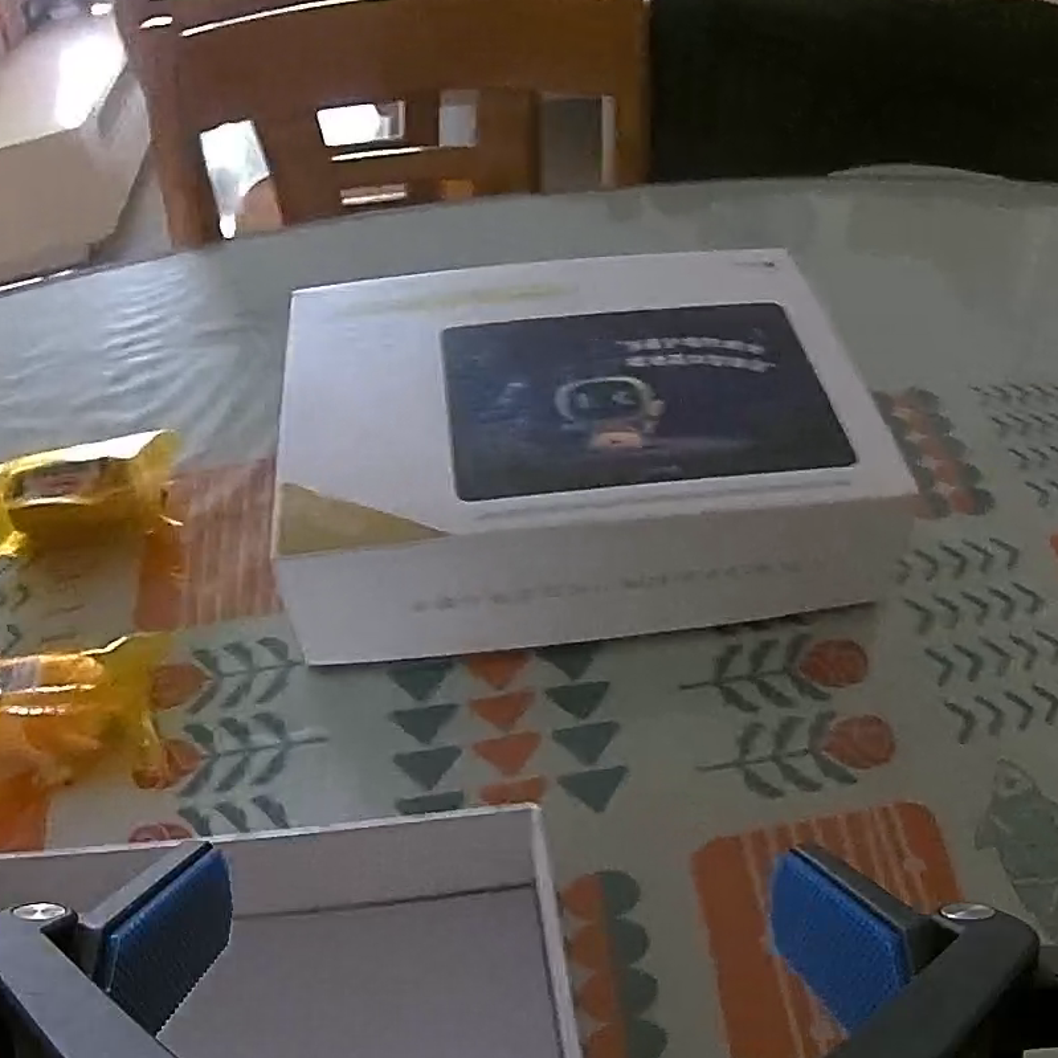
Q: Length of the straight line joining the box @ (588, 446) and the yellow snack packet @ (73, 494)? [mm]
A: 247
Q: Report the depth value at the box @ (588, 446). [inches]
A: 15.0
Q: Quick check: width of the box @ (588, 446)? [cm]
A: 24.9
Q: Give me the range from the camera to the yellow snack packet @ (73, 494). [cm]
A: 44.0
